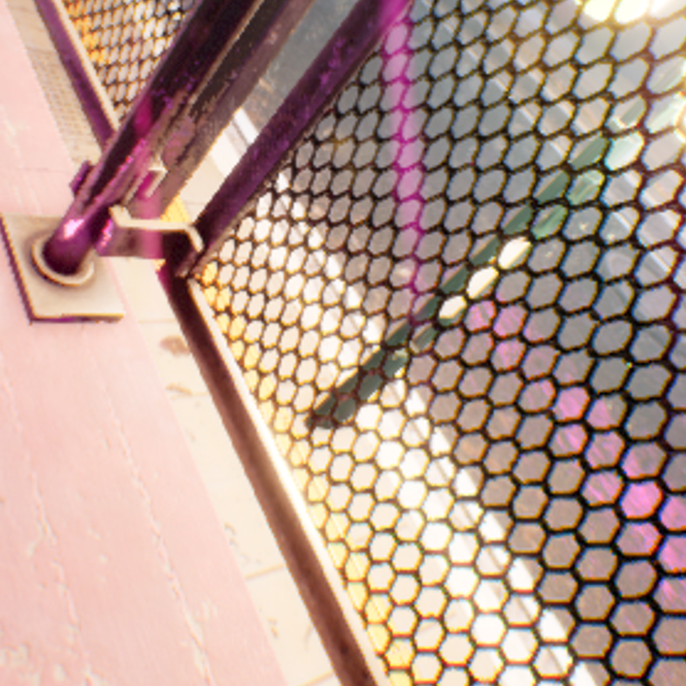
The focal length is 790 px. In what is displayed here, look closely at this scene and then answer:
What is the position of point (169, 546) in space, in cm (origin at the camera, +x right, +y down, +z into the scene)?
(-30, 32, 138)

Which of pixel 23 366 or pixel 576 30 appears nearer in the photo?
pixel 576 30

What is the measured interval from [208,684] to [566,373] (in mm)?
4623

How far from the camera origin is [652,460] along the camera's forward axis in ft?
18.3

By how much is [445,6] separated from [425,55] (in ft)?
8.32

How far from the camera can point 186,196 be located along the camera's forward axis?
377 centimetres

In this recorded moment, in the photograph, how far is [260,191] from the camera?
1416 millimetres

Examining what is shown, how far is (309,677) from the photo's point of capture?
269cm

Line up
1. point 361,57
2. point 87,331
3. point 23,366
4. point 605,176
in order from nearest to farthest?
1. point 605,176
2. point 361,57
3. point 23,366
4. point 87,331

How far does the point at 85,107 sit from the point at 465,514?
284cm

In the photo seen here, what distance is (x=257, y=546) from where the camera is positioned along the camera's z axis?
284 cm

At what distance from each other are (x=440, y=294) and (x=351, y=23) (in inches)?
18.3

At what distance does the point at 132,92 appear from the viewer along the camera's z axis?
402 centimetres

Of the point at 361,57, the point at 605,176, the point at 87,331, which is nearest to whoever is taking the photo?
the point at 605,176

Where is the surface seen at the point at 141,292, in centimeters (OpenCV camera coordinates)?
(-83, -22, 318)

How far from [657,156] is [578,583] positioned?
1109 cm

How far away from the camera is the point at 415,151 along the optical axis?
6505mm

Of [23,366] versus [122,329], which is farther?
[122,329]

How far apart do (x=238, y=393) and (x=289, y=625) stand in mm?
1502

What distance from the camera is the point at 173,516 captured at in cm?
142

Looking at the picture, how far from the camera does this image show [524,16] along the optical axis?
12.4 m

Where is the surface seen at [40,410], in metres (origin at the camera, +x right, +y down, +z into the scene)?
(-0.53, 0.11, 1.36)
